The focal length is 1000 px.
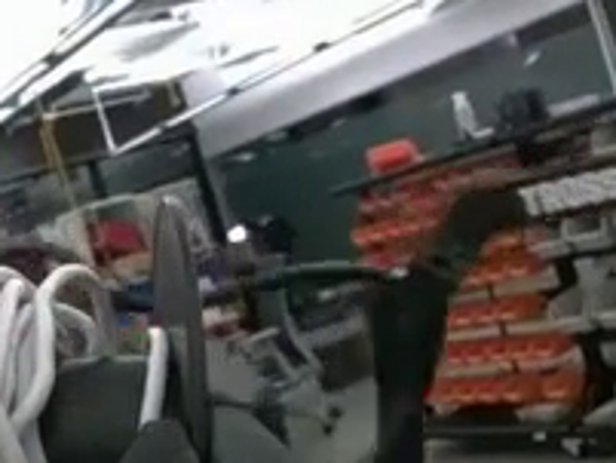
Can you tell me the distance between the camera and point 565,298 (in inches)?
147.75

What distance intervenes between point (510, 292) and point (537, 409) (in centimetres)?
43.7

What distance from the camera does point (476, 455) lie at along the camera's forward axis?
4117mm

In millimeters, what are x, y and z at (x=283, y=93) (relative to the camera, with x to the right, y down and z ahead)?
(-164, -775, 5763)

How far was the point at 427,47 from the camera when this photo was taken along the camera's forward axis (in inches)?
224.90

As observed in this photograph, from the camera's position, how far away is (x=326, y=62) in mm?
5749

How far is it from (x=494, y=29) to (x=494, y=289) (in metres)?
2.162

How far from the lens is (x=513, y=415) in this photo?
3.885 meters

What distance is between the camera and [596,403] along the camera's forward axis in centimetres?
368.7

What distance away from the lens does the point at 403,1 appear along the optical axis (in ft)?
18.808

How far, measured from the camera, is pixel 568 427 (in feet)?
12.147

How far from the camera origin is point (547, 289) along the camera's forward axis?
3797 mm

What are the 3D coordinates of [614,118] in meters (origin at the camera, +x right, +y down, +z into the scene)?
(0.973, -0.363, 3.524)

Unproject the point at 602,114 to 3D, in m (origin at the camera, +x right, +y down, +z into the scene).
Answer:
(0.941, -0.377, 3.549)
